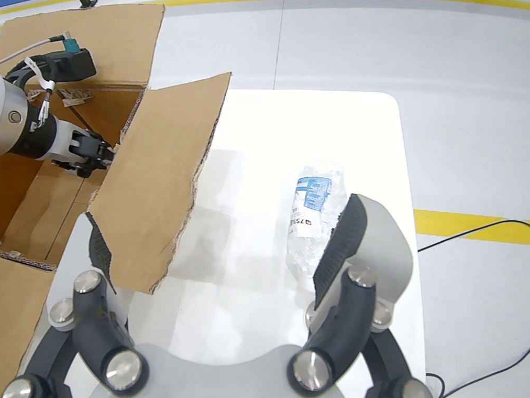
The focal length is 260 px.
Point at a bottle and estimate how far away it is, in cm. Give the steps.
Position in the image: (319, 201)
Opposite edges: (300, 286), (328, 161)
Size in the image = sqrt((328 - 300)^2 + (286 - 161)^2) = 128 px
Real size: about 17.8 cm
Depth = focal length * real size / size in the image = 260 * 17.8 / 128 = 36.2 cm
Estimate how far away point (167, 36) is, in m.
1.71
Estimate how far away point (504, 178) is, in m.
0.97
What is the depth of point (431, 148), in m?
1.08
